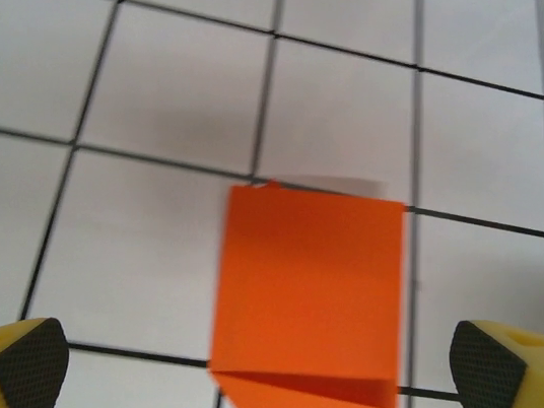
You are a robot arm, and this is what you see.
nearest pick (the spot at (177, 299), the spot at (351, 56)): spot at (177, 299)
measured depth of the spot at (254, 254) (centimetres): 21.4
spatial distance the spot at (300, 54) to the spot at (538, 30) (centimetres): 18.9
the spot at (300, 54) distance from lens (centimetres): 25.6
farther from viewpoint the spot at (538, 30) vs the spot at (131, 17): spot at (538, 30)
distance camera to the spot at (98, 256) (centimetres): 20.1
